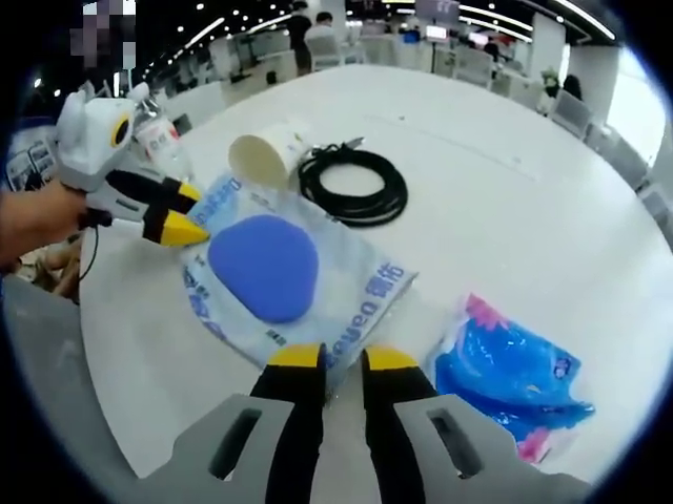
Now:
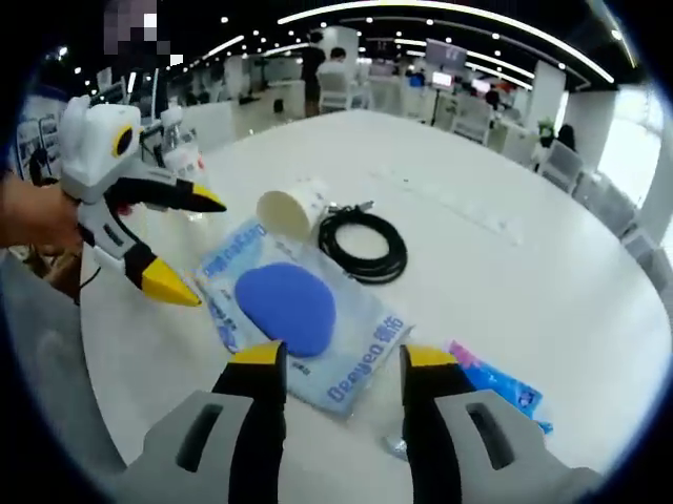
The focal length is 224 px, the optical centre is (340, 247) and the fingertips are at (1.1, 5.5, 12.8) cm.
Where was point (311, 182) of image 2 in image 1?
[289, 124]
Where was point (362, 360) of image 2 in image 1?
[351, 324]
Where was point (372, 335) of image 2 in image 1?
[364, 290]
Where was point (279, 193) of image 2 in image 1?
[250, 137]
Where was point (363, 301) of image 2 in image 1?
[351, 249]
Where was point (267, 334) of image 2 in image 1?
[241, 300]
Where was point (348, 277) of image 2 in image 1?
[332, 221]
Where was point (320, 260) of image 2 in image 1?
[299, 207]
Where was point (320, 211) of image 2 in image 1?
[300, 155]
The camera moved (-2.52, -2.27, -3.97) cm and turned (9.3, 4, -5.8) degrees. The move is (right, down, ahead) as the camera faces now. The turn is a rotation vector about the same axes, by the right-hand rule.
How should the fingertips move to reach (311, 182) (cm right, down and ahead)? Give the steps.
In image 1: (289, 124)
Lens distortion: too large to triangulate
Depth ≈ 26.9 cm
Right of the camera ≈ -3.6 cm
Down from the camera ≈ -8.2 cm
Offset = (right, down, depth) - fingertips = (-3.6, -8.2, 26.9) - (1.1, 5.5, 12.8) = (-4.7, -13.7, 14.1) cm
Between the fingers? no
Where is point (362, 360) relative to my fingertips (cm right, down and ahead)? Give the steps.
In image 1: (351, 324)
Lens distortion: small
Corrected for the turn = (351, 324) rotated by (-9.3, -4, 5.8) degrees = (325, 367)
Shift in x = 325 - 362 = -37 px
Pixels from centre = 325 - 340 = -15 px
Depth = (focal length × move right - pixels from centre × move ahead) / shift = (224 × (-2.52) - (-15) × (-3.97)) / (-37) = (-564.48 - 59.55) / (-37) = -624.03 / (-37) = 16.9 cm
Right of the camera ≈ 1.8 cm
Down from the camera ≈ 9.5 cm
Offset = (right, down, depth) - fingertips = (1.8, 9.5, 16.9) - (1.1, 5.5, 12.8) = (0.7, 4.0, 4.1) cm
Between the fingers? no
